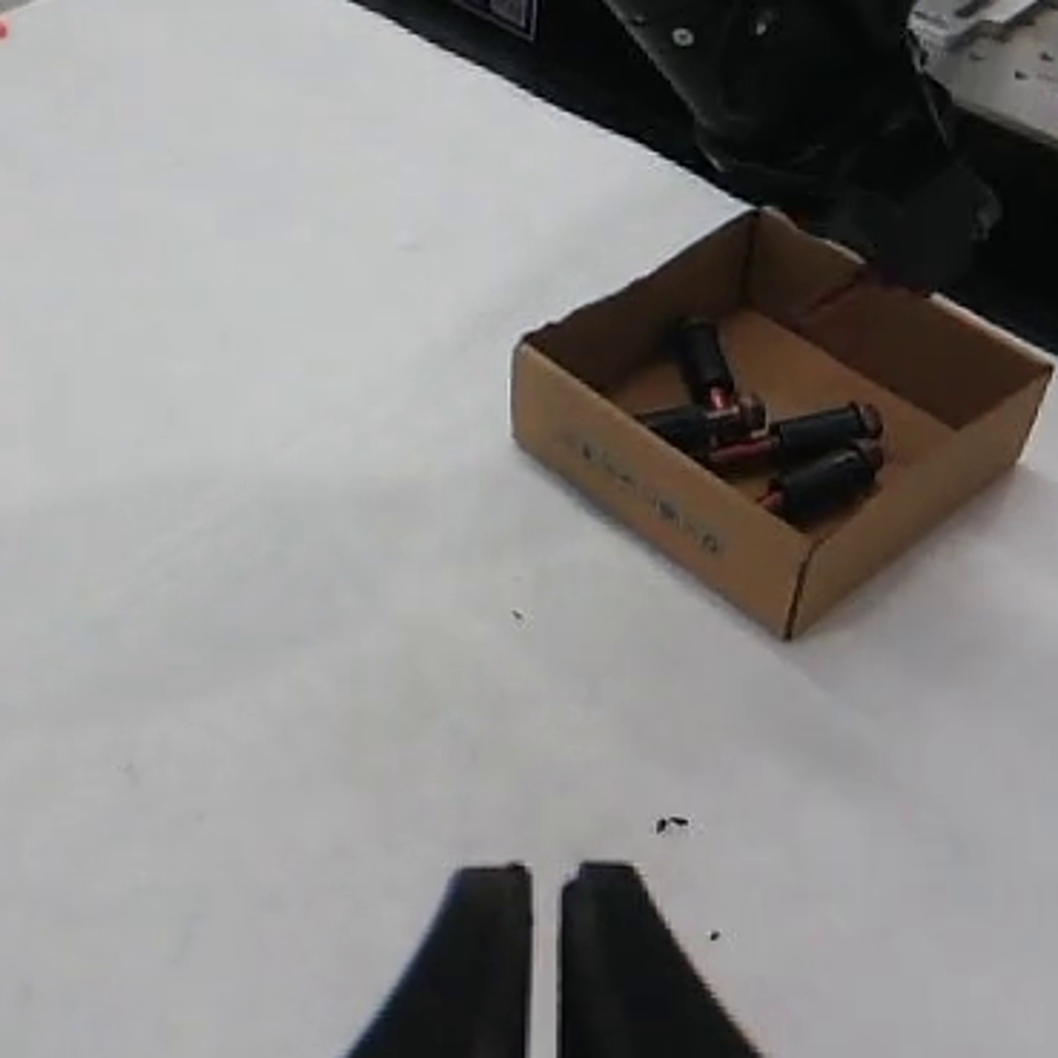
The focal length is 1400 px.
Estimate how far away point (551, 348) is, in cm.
55.6
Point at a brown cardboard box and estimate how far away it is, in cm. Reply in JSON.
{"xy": [815, 339], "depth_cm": 62.1}
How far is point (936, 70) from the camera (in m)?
0.699
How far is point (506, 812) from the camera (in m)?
0.462
